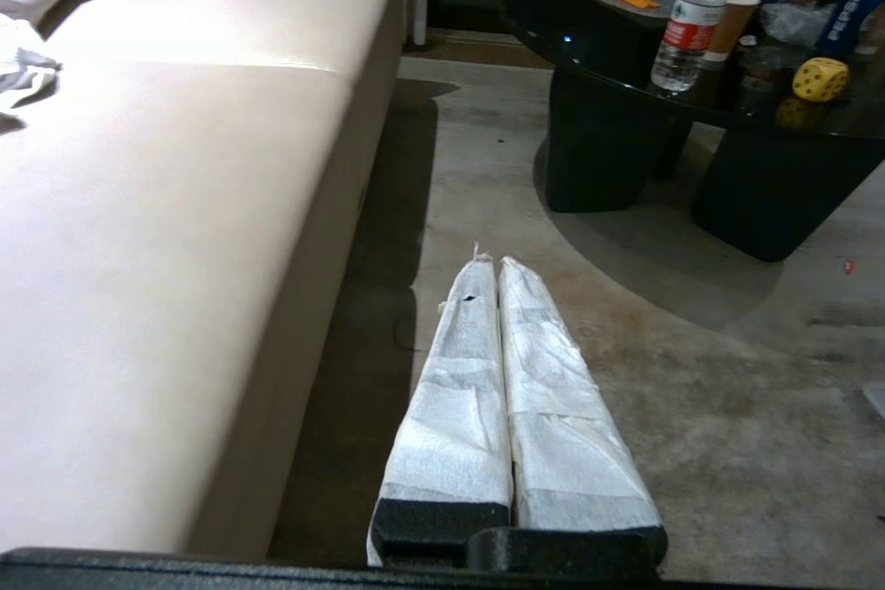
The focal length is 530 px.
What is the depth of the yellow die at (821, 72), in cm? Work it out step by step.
Real span ~ 6.3 cm
Edges: (821, 57), (821, 102)
Span in the image = 102 - 57 = 45 px
Depth = focal length * real span / span in the image = 530 * 6.3 / 45 = 74.2 cm
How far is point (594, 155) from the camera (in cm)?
119.8
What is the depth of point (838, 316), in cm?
110.0
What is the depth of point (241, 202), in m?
0.52
